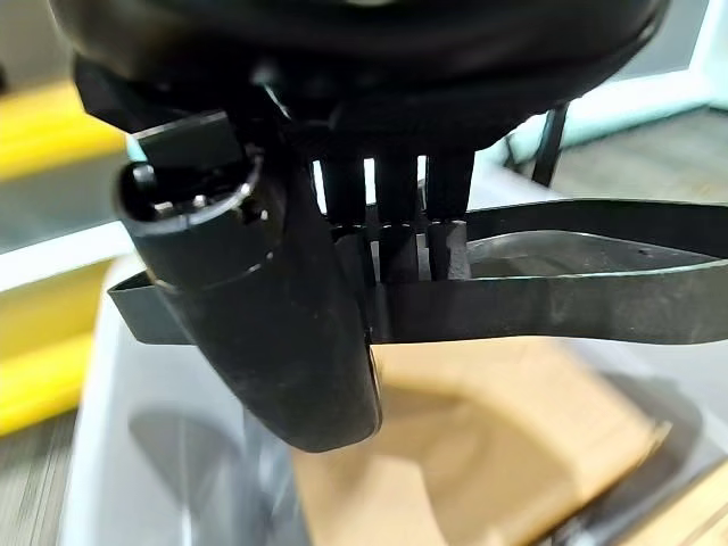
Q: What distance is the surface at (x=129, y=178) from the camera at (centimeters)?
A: The surface at (x=129, y=178) sits about 5.5 centimeters away.
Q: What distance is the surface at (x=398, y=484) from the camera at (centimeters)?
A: The surface at (x=398, y=484) sits about 23.8 centimeters away.
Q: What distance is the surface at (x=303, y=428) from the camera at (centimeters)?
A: The surface at (x=303, y=428) sits about 8.1 centimeters away.
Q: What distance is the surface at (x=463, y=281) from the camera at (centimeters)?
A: The surface at (x=463, y=281) sits about 9.8 centimeters away.
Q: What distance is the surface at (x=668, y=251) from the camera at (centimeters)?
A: The surface at (x=668, y=251) sits about 14.0 centimeters away.
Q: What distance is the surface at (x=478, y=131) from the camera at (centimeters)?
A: The surface at (x=478, y=131) sits about 6.4 centimeters away.
